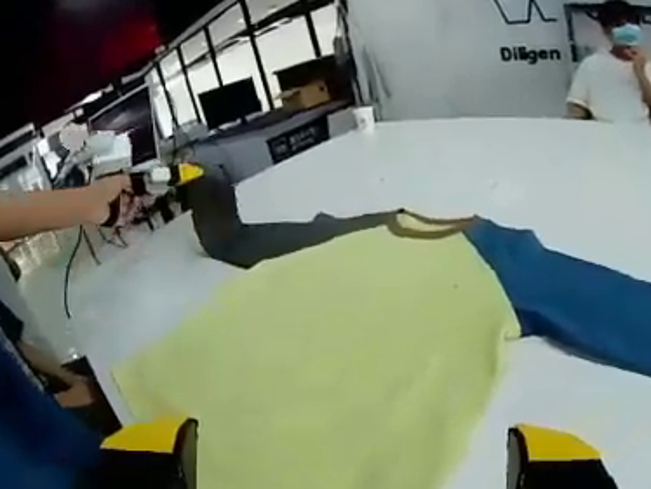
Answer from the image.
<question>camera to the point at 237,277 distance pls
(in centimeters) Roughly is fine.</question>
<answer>47 cm.</answer>
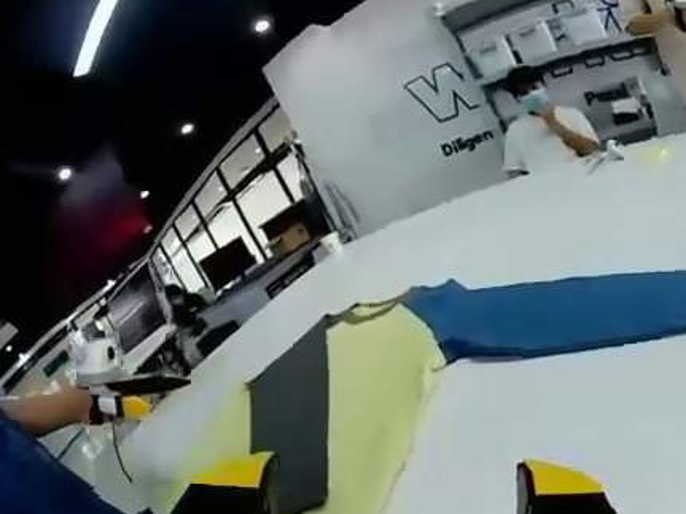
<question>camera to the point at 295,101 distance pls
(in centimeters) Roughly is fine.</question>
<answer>302 cm.</answer>
